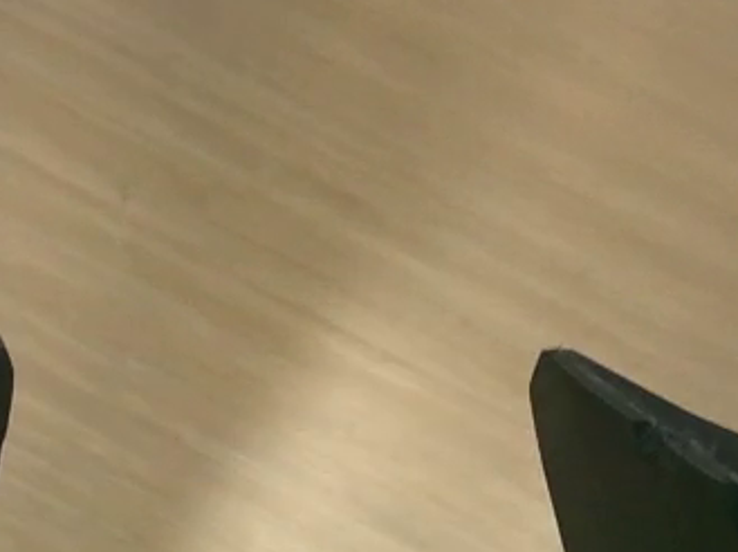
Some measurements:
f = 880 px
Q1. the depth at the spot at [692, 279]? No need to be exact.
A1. That's 0.38 m.

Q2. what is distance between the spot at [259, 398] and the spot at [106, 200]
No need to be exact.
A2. 0.11 m

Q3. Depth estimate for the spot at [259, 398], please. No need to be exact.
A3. Roughly 0.38 m from the viewpoint.

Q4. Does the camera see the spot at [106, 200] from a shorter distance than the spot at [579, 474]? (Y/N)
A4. N

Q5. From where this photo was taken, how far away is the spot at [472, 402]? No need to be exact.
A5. 0.38 m or so.

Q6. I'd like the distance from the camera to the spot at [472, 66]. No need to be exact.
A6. Roughly 0.37 m.

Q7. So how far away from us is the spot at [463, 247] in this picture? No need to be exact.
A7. That's 0.38 m.

